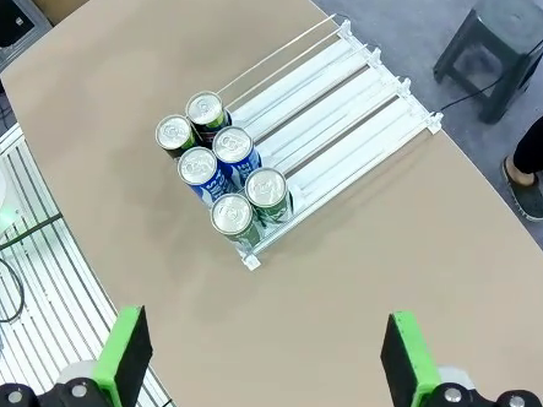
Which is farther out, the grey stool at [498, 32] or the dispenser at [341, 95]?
the grey stool
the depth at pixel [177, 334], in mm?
648 mm
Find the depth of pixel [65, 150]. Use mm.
753 mm
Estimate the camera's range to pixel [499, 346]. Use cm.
58.6 cm
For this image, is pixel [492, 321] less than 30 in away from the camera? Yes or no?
yes
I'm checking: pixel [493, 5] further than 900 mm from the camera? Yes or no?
yes
